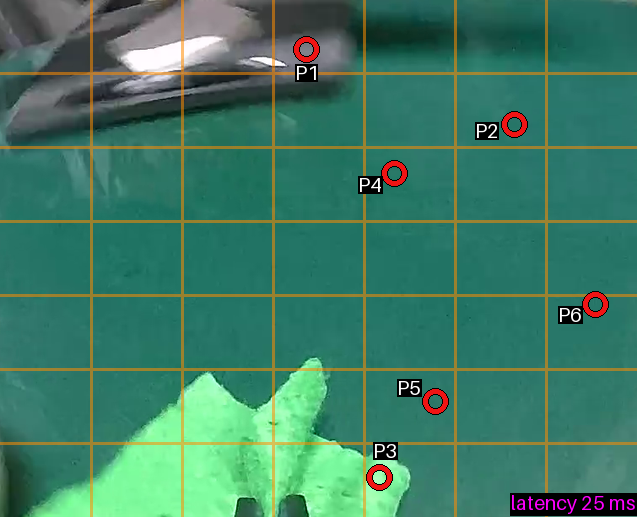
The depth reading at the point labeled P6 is 8 in.
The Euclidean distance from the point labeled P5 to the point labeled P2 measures 6 in.
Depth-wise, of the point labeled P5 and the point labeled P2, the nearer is the point labeled P5.
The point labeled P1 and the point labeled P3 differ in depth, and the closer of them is the point labeled P3.
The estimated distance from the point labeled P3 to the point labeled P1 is 10 in.
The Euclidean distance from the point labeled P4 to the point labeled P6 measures 4 in.
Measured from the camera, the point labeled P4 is 11 in away.
